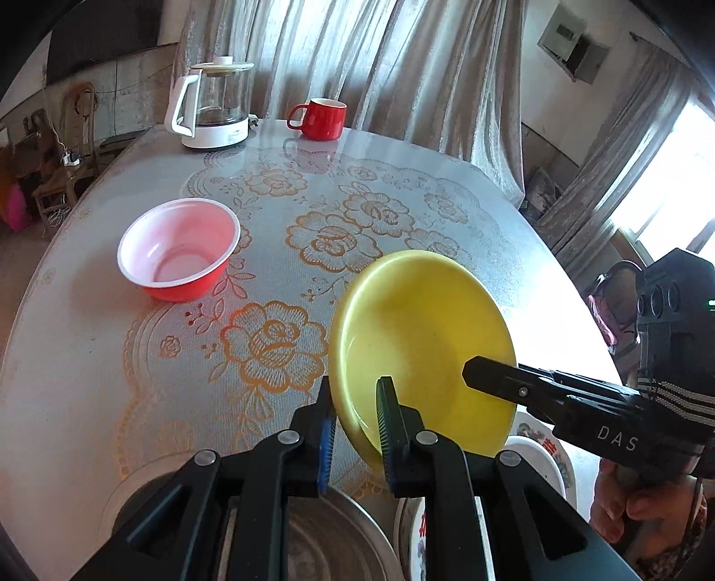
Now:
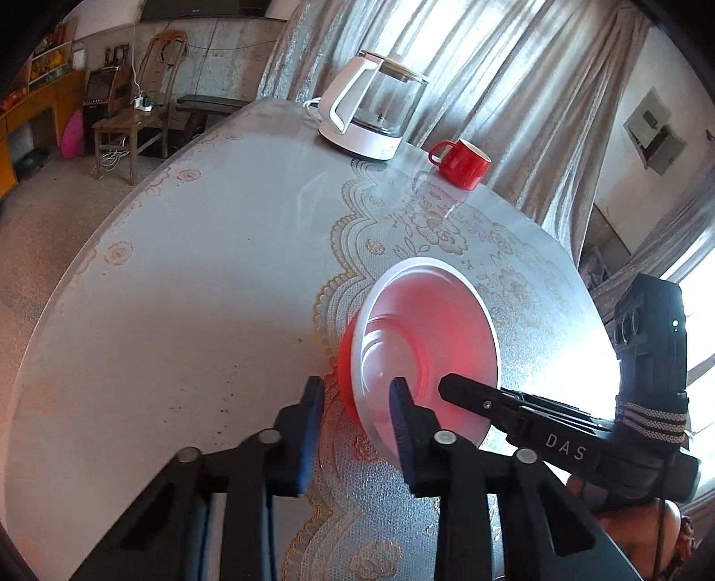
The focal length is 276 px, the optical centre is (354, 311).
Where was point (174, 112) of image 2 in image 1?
[100, 158]
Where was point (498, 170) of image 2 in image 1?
[413, 117]
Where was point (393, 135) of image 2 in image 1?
[235, 121]
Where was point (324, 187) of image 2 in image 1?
[174, 185]
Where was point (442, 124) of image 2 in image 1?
[346, 90]
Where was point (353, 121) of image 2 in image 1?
[198, 124]
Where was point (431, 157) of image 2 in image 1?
[290, 123]
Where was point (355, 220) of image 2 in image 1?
hidden
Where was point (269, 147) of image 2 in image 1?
[141, 170]
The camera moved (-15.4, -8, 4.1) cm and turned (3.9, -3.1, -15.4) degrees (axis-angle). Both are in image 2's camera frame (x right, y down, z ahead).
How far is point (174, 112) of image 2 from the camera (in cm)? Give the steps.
Same point in image 1: (100, 158)
Lens distortion: too large to triangulate
Depth ~ 112.7 cm
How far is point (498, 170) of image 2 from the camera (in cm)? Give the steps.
Same point in image 1: (413, 117)
Lens distortion: too large to triangulate
Depth ~ 132.4 cm
